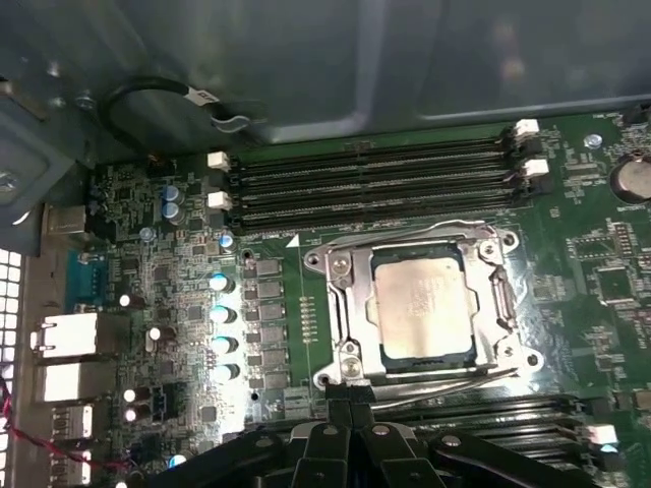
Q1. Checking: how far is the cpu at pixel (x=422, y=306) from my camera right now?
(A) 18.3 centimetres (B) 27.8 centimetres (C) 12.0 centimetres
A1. (A) 18.3 centimetres

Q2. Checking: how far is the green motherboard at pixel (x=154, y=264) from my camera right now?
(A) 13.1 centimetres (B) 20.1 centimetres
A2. (B) 20.1 centimetres

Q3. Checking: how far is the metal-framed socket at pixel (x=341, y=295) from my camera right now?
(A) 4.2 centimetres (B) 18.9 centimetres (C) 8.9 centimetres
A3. (B) 18.9 centimetres

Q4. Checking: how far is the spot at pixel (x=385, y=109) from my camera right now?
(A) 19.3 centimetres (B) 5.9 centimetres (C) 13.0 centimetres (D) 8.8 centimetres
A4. (A) 19.3 centimetres

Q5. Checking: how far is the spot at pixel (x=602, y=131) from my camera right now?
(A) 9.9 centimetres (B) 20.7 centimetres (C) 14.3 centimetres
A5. (B) 20.7 centimetres

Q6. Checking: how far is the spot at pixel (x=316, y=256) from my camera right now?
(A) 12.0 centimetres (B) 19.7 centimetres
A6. (B) 19.7 centimetres

